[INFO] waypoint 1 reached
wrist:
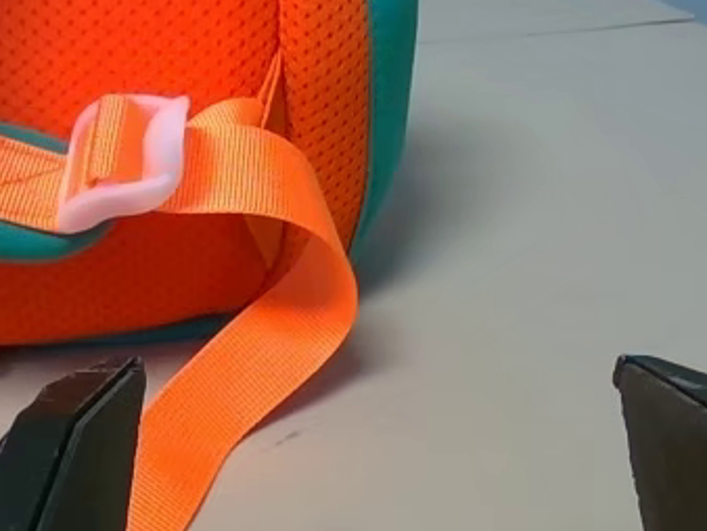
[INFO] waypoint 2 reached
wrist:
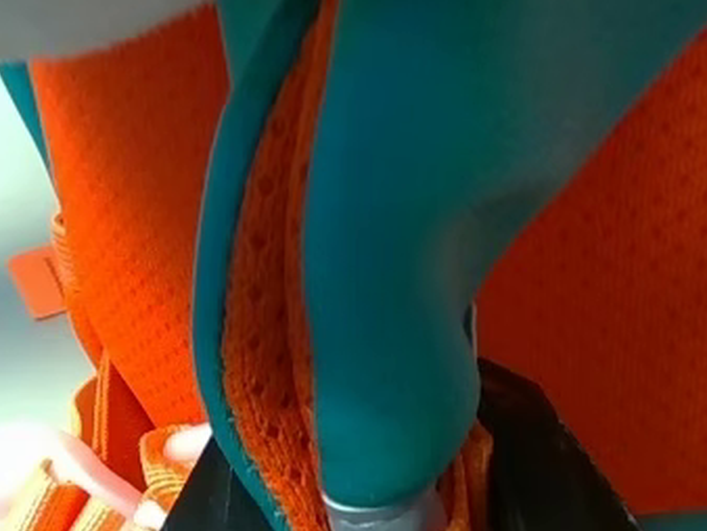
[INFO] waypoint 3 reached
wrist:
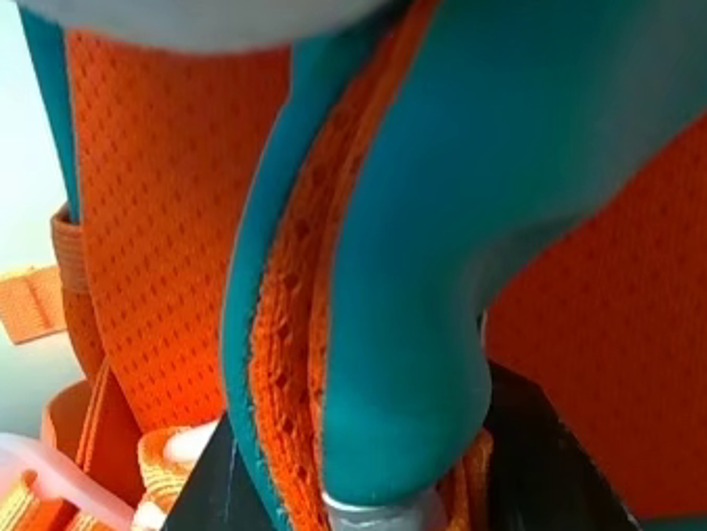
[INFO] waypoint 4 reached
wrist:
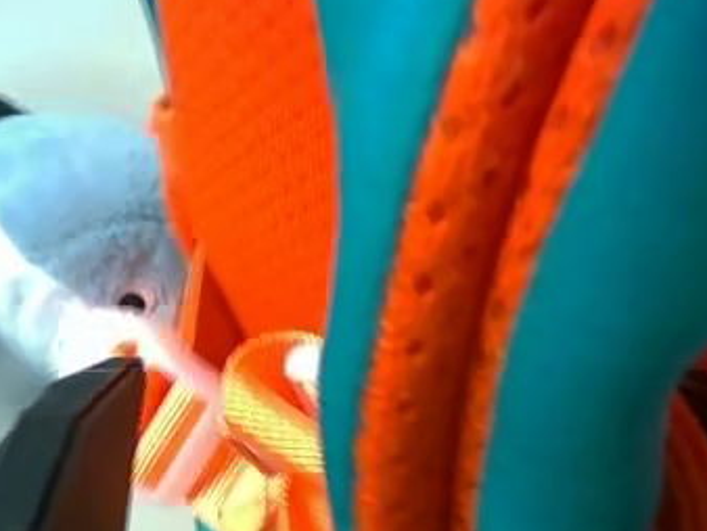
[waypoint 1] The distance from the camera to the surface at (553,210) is 33.7 cm.
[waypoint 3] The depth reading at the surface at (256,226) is 7.0 cm.
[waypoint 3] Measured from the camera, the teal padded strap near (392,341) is 6.9 cm away.
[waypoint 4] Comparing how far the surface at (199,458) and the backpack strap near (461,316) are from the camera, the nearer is the backpack strap near (461,316).
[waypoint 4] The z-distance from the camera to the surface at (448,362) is 7.1 cm.
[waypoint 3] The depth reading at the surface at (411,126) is 6.2 cm.
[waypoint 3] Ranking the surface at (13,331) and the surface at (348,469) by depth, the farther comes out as the surface at (13,331).
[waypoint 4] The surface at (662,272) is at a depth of 6.4 cm.
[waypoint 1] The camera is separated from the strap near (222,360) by 22.3 cm.
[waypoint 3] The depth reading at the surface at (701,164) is 10.9 cm.
